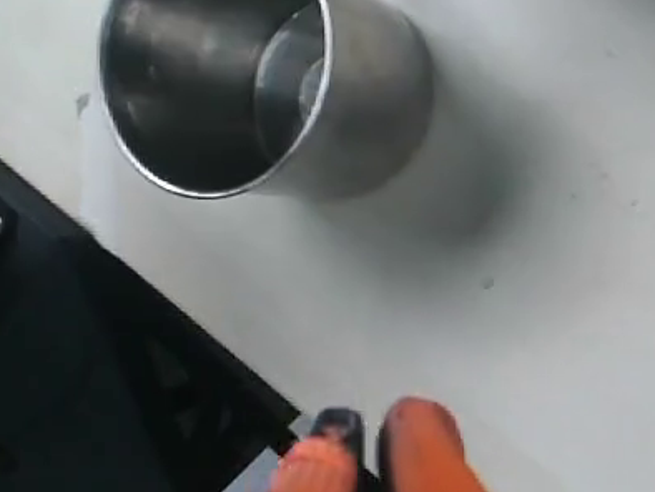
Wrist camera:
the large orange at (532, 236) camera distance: not visible
mug visible: Y
larger camera distance the spot at pixel (595, 68) or the spot at pixel (250, 314): the spot at pixel (250, 314)
